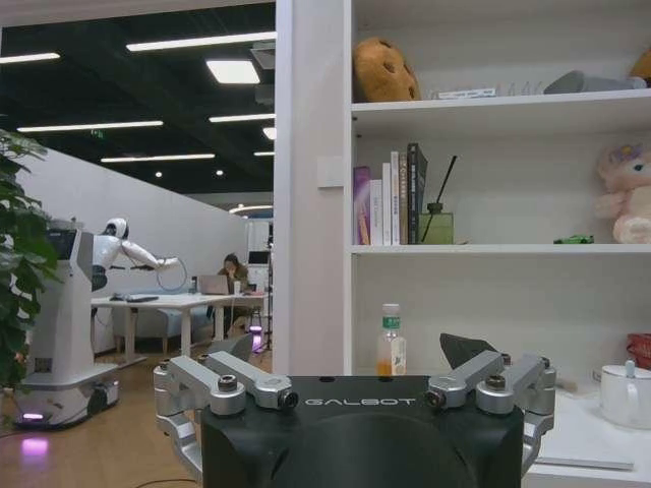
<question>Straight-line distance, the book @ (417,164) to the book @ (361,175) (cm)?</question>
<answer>14.0</answer>
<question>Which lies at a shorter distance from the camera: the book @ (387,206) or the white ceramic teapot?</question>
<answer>white ceramic teapot</answer>
